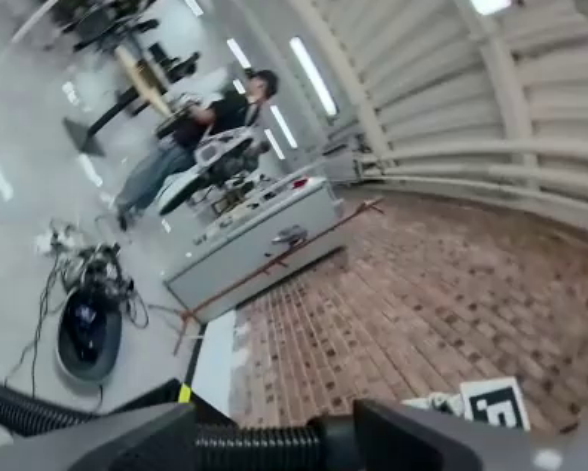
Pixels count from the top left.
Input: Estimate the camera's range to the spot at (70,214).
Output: 1.0 meters.
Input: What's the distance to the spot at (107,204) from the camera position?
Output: Depth: 1.4 meters.
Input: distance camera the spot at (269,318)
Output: It's about 1.5 meters away.
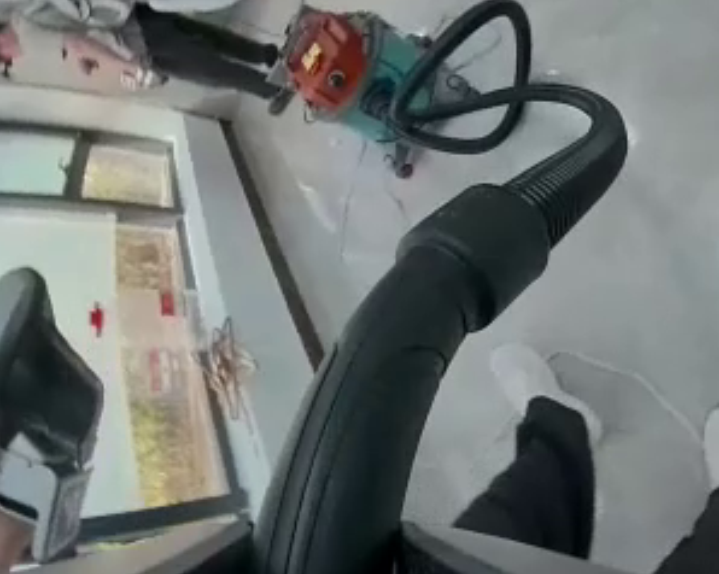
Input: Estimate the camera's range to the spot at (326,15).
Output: 0.8 meters.
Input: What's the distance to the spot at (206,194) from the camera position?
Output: Depth: 1.8 meters.
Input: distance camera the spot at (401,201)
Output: It's about 1.2 meters away.
